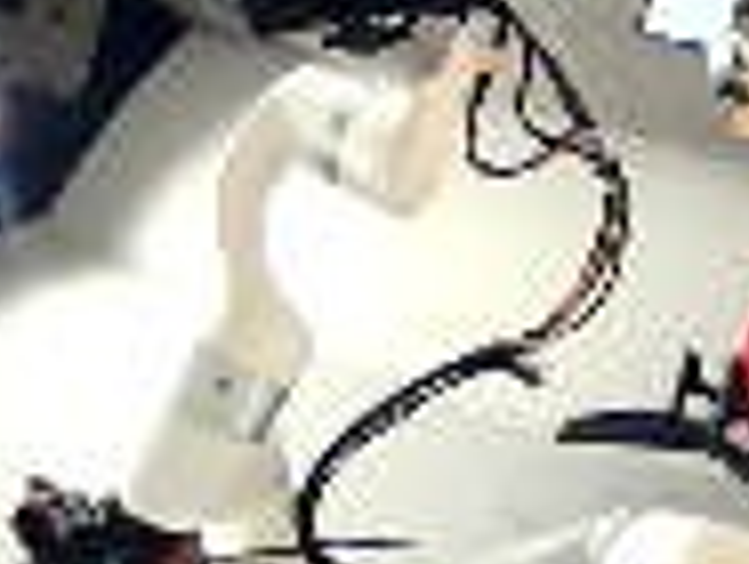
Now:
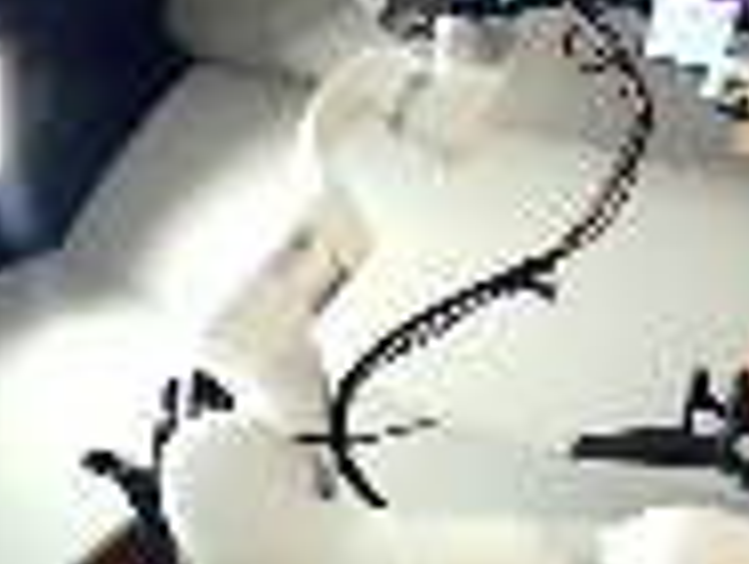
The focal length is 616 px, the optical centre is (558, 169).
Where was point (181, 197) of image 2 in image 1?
[172, 166]
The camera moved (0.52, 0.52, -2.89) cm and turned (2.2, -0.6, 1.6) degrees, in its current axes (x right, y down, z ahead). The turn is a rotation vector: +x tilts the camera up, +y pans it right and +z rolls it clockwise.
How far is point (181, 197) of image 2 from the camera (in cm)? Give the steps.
Same point in image 1: (172, 166)
Lens distortion: too large to triangulate
Depth ≈ 283.8 cm
